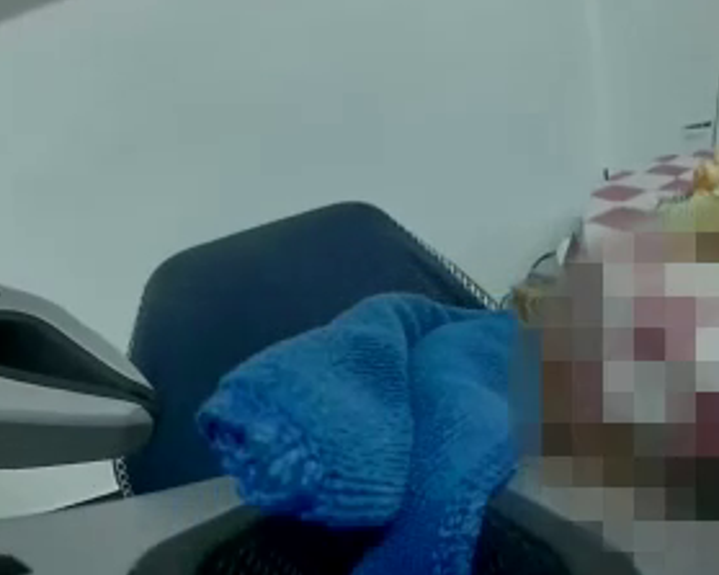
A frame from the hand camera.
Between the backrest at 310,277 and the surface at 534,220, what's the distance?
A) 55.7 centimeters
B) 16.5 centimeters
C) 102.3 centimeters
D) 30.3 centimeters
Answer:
C
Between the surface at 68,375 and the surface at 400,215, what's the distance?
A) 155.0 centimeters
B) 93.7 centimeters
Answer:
B
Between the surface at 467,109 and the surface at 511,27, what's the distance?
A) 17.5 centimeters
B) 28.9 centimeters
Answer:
B
